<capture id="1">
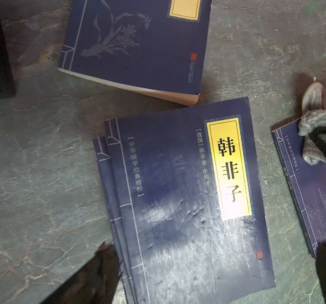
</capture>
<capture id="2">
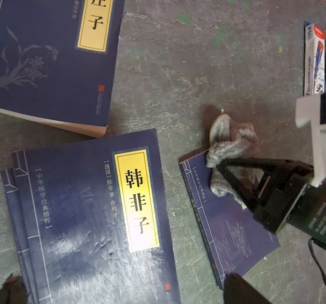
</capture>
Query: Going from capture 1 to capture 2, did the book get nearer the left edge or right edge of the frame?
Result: left edge
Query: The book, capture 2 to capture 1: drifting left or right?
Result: right
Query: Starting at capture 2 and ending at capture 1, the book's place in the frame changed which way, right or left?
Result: right
